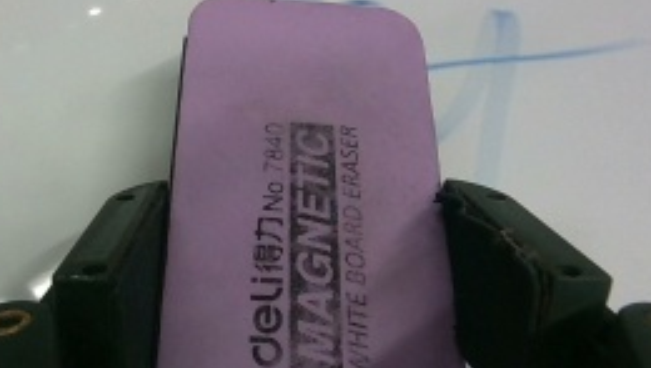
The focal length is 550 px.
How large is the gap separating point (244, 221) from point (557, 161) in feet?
0.33

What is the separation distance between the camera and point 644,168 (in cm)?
15.7

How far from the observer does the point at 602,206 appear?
0.15 m

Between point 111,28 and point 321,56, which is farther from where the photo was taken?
point 111,28

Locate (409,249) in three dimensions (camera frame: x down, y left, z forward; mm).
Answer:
(10, -13, 89)

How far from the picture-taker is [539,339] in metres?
0.07

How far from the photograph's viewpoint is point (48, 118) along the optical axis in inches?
4.95

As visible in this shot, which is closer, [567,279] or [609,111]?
[567,279]

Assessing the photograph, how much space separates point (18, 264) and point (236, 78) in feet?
0.21

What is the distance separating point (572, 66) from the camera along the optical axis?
0.552 feet

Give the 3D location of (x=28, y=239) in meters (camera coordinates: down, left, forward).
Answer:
(0.012, 0.066, 0.112)

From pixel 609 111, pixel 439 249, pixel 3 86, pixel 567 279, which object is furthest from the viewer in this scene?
pixel 609 111

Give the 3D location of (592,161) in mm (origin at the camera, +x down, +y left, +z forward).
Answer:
(-6, -70, 154)

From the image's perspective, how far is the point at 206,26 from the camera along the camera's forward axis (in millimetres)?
99

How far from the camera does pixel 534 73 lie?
164mm

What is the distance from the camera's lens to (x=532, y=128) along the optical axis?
0.508 ft

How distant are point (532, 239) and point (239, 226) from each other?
42mm

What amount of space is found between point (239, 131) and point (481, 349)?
5.0 centimetres

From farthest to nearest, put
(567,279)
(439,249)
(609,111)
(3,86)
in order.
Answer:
1. (609,111)
2. (3,86)
3. (439,249)
4. (567,279)

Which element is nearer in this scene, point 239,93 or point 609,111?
point 239,93

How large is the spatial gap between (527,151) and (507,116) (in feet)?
0.04

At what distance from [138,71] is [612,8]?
146mm

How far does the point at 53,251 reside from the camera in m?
0.11
